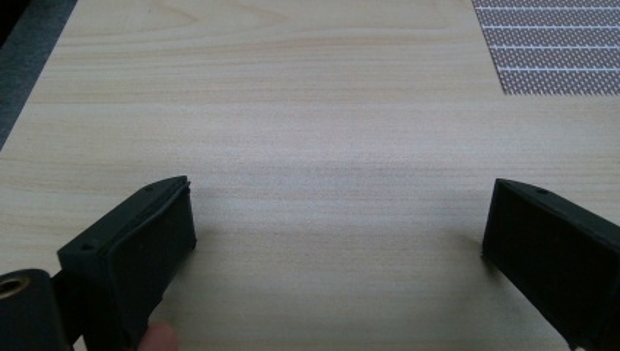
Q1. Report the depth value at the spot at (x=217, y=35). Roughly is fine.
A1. 14 cm

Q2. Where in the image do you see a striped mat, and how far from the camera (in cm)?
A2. (x=556, y=44), 14 cm

